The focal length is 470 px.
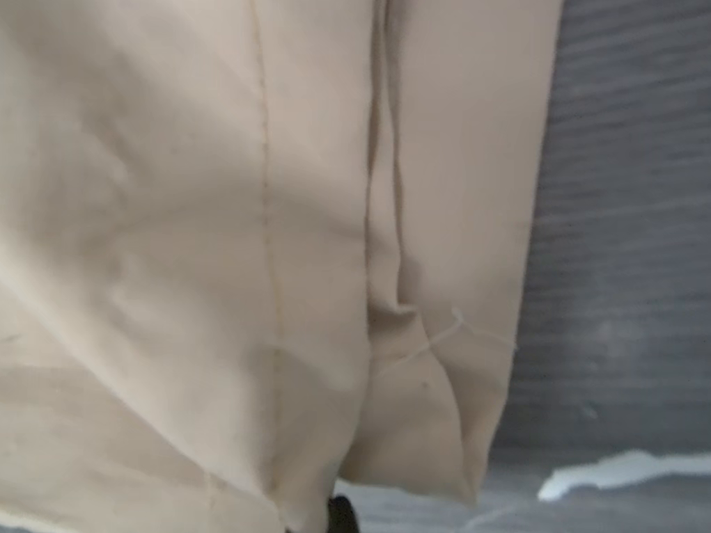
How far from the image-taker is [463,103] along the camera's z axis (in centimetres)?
7.8

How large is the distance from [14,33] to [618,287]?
10.8 cm

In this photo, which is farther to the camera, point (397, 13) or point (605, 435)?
point (605, 435)

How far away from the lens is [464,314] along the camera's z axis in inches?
3.52

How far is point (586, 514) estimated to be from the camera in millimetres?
100

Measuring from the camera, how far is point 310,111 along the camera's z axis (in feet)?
0.25

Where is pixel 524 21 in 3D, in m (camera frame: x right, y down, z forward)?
(0.026, -0.036, 0.073)

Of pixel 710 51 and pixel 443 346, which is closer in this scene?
pixel 710 51

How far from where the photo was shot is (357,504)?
0.12 meters

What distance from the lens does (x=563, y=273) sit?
0.280ft

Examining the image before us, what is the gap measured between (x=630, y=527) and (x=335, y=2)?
0.11 m

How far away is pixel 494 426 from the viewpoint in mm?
93

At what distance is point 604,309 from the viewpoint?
0.282 ft

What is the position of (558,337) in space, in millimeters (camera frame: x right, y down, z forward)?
(37, 12, 89)

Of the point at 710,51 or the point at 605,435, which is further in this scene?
the point at 605,435

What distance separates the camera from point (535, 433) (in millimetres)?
97

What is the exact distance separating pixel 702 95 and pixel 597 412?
54 mm

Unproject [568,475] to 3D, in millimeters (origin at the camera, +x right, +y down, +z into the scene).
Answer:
(42, 39, 98)

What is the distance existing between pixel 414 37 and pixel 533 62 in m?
0.02
